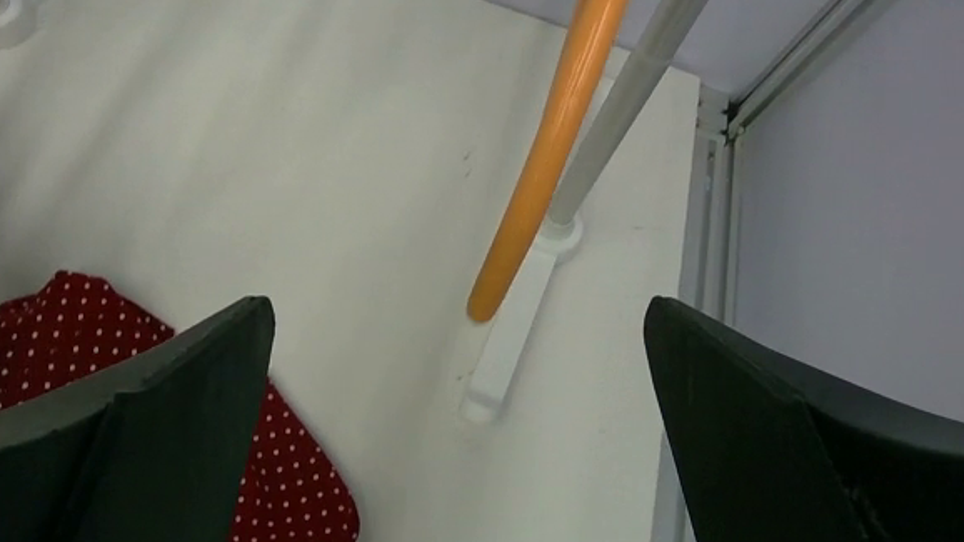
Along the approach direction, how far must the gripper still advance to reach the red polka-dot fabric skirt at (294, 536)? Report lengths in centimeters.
4.0
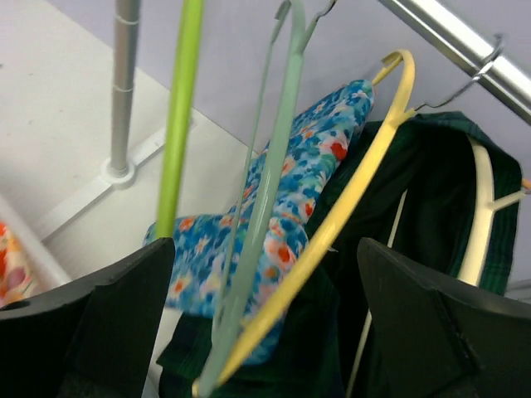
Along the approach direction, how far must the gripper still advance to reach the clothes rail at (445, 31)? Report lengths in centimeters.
9.5
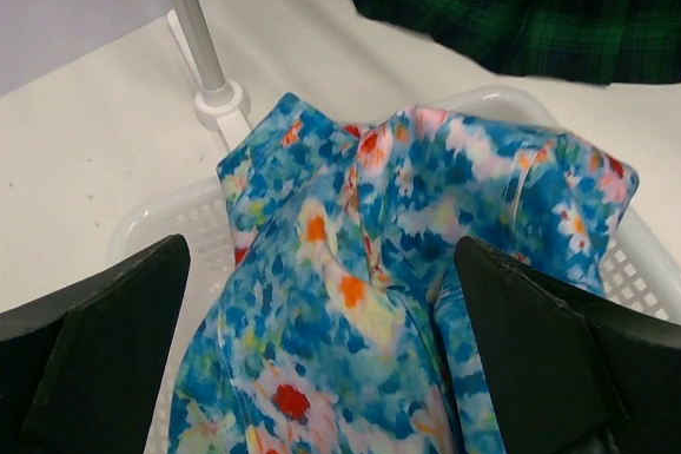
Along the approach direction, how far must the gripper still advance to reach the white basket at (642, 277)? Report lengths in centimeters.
6.1
